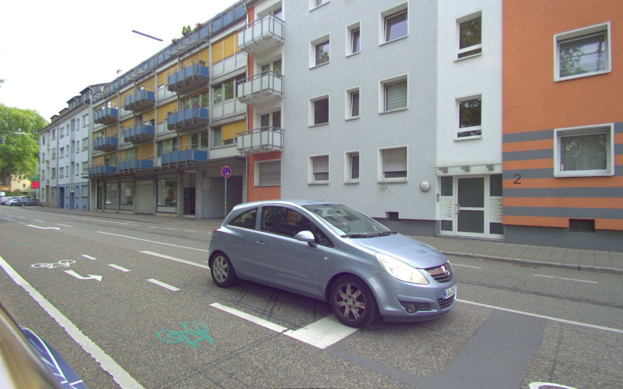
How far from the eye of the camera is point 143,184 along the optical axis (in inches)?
1117

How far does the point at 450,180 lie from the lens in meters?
11.8

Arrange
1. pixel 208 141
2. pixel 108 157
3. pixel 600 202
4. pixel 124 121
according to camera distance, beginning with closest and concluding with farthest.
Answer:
pixel 600 202
pixel 208 141
pixel 124 121
pixel 108 157

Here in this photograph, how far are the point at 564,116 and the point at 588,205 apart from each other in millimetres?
2534

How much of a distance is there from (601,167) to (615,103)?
168 centimetres

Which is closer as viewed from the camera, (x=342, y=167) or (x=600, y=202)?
(x=600, y=202)

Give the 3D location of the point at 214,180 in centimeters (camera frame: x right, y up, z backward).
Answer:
(-670, 94, -2348)

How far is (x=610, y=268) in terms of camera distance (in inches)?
274

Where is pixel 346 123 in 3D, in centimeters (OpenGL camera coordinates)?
(174, 297, -1422)

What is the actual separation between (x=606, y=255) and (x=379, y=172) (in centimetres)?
726

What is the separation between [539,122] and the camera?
9.73 meters

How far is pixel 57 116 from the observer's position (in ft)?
176

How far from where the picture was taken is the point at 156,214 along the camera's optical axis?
86.8 ft

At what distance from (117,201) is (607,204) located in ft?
116

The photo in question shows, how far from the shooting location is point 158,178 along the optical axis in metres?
26.2

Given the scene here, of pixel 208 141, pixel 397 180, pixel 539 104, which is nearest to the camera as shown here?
pixel 539 104

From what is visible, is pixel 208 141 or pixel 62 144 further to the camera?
pixel 62 144

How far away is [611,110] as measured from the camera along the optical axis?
870cm

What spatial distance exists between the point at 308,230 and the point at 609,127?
31.7ft

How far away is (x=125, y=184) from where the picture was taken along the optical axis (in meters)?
32.4

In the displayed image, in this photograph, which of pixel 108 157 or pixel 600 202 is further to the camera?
pixel 108 157

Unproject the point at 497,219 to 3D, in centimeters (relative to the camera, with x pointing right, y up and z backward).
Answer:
(636, -84, -1077)

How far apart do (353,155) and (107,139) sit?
27475 mm
